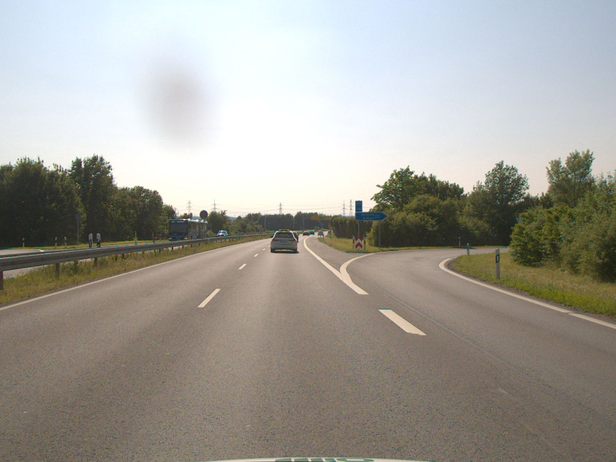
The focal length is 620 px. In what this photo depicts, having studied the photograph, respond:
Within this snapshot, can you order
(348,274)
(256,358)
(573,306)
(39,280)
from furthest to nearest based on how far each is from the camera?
(348,274) > (39,280) > (573,306) > (256,358)

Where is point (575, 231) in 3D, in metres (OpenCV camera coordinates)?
(11.68, 0.01, 27.48)

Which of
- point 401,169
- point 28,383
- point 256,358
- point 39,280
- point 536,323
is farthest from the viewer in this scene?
point 401,169

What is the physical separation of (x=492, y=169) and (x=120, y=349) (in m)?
75.0

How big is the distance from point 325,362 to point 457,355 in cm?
176

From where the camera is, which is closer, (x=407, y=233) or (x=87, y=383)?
(x=87, y=383)

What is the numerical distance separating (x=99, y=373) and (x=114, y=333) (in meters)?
2.55

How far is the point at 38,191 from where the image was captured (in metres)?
74.2

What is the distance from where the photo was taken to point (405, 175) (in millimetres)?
76243

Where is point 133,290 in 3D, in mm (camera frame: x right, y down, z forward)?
(-4374, 1422, 15421)

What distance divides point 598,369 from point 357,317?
457 centimetres

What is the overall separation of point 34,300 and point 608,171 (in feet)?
94.3

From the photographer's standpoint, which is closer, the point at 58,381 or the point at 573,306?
the point at 58,381

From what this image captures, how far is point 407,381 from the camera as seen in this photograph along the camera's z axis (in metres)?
6.46

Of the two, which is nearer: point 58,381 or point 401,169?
point 58,381

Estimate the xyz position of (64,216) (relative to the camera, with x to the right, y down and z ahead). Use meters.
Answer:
(-30.00, -1.69, 75.72)

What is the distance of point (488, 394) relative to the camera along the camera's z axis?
598 cm

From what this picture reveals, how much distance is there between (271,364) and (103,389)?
80.0 inches

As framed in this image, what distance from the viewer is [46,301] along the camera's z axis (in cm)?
1290

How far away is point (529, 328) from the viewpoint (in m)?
10.3

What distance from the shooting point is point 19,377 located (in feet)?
21.0

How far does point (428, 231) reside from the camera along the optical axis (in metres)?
63.7

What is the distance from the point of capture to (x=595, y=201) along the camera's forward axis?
31002 millimetres
